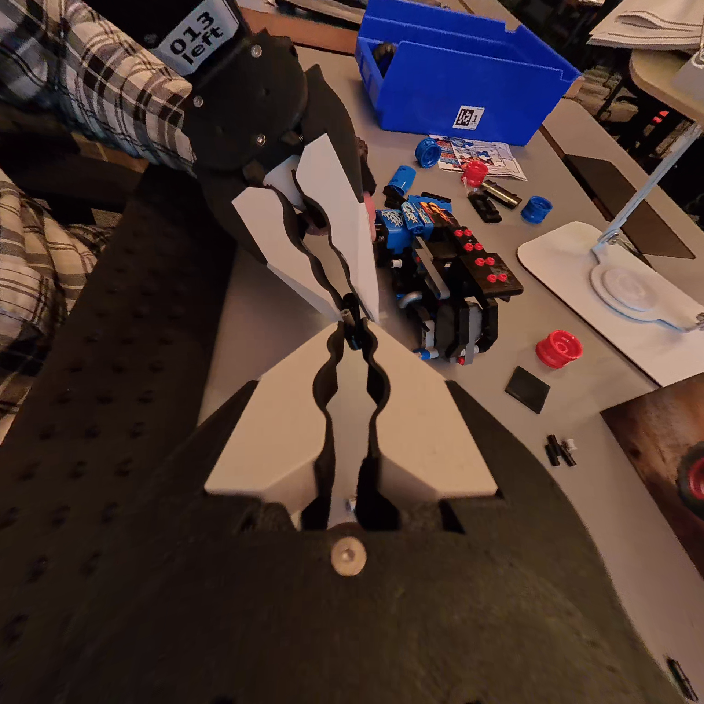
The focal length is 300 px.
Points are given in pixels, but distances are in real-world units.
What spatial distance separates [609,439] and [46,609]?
0.376 meters

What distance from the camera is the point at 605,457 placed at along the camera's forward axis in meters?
0.239

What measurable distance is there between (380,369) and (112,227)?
47.3 cm

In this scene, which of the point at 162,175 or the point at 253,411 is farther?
the point at 162,175

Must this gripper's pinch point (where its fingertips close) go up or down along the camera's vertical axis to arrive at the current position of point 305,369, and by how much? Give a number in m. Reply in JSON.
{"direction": "down", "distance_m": 0.021}

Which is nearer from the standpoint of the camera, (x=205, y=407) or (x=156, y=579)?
(x=156, y=579)

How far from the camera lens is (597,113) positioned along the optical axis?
71.57 inches

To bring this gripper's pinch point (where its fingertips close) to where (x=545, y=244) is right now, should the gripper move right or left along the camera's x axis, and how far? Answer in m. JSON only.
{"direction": "right", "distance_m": 0.243}

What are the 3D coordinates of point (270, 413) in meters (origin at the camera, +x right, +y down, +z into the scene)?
(-0.023, 0.017, 0.082)

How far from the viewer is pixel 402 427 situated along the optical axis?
0.257ft

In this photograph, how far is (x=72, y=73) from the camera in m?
0.256

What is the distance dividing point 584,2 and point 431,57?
2642mm

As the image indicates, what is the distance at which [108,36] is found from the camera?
25.0cm

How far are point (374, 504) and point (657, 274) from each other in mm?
458

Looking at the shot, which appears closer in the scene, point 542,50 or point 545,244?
point 545,244

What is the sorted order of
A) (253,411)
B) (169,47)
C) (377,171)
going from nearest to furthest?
(253,411)
(169,47)
(377,171)

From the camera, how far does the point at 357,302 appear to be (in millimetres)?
166

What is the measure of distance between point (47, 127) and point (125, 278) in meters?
0.426

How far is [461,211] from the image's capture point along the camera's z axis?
0.385 meters

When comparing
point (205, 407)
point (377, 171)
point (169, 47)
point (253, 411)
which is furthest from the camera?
point (377, 171)

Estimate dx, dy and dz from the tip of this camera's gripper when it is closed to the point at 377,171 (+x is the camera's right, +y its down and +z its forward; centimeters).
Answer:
(3.5, -23.1, 25.1)

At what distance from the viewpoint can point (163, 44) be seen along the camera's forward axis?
0.130 meters

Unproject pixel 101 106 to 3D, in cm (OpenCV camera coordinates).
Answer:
(-22.3, -21.8, 26.2)

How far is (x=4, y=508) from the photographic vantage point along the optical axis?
0.150m

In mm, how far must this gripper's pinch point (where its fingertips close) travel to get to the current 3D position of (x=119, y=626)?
127

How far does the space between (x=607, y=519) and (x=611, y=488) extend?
25 millimetres

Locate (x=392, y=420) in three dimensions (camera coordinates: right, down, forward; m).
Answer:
(0.011, 0.019, 0.080)
